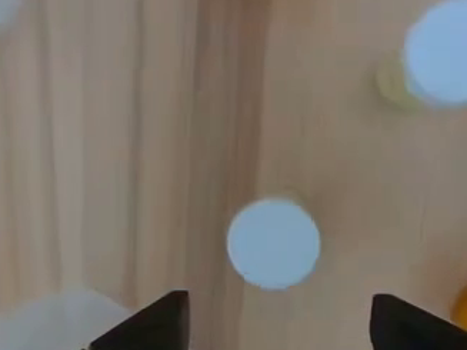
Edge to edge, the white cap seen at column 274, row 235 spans 26 millimeters.
